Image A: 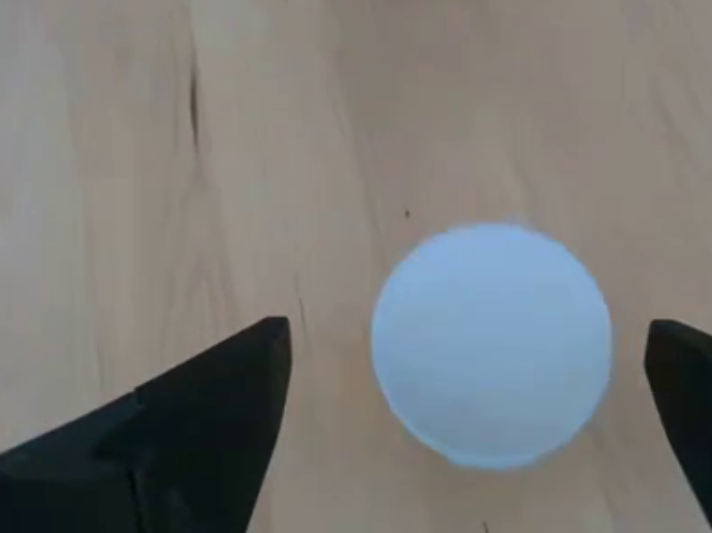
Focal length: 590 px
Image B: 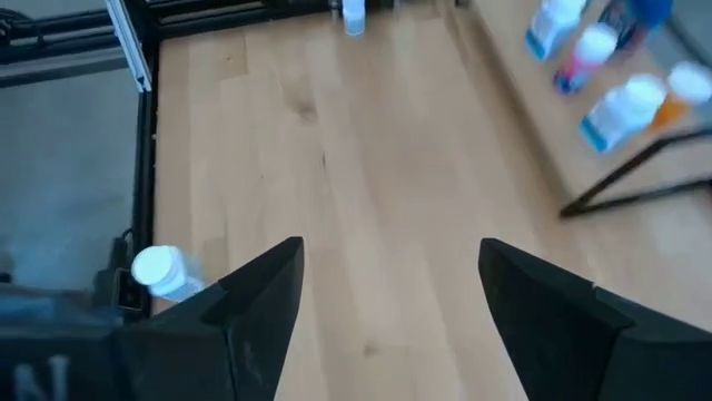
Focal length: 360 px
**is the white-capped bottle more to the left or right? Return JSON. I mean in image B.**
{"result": "left"}

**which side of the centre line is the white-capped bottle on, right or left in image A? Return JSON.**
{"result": "right"}

